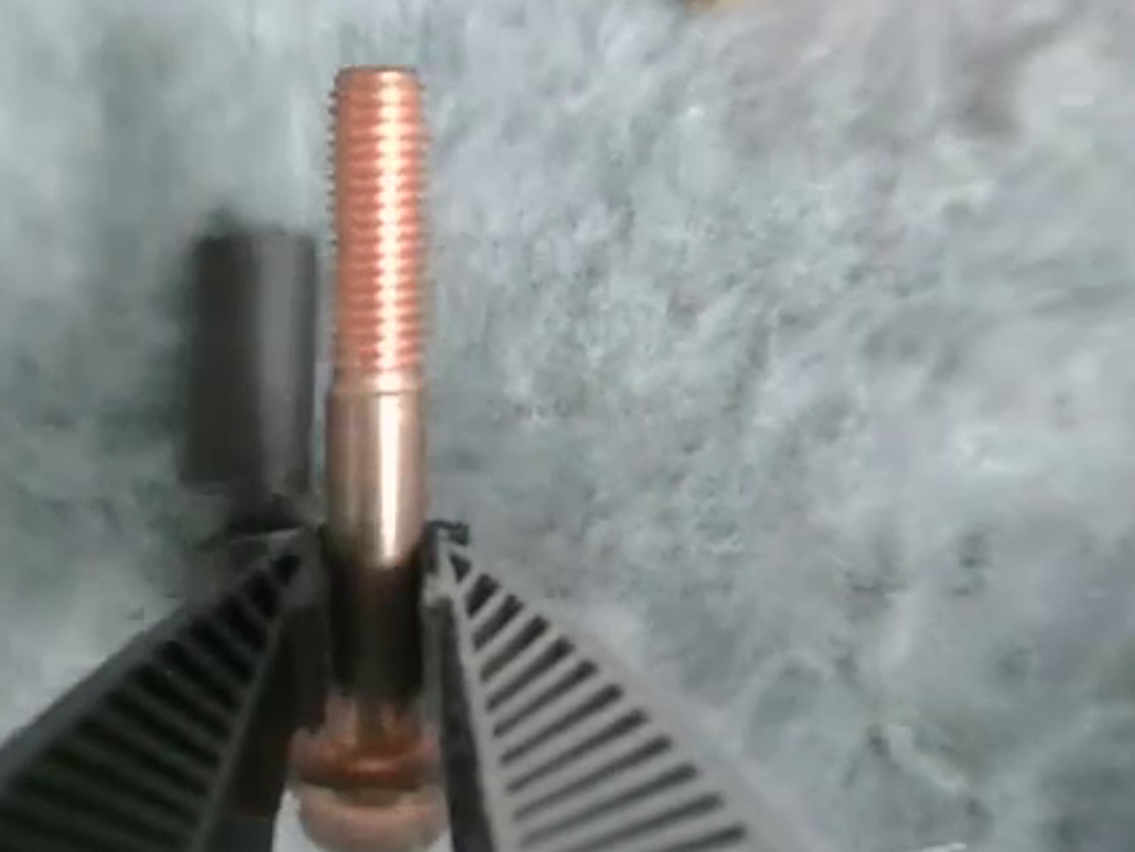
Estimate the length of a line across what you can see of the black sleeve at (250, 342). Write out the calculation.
True size ≈ 4.3 cm
Edge pixels: (246, 527), (253, 225)
Size in pixels = √((253 - 246)² + (527 - 225)²) = 302 px
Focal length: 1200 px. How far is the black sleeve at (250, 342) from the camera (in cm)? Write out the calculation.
Depth = focal length × true size / size in pixels = 1200 × 4.3 / 302 = 17.1 cm
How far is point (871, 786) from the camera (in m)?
0.16
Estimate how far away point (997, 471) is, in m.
0.16
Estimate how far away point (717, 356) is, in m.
0.17
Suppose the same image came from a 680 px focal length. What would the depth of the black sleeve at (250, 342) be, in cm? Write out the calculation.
Depth = focal length × true size / size in pixels = 680 × 4.3 / 302 = 9.7 cm
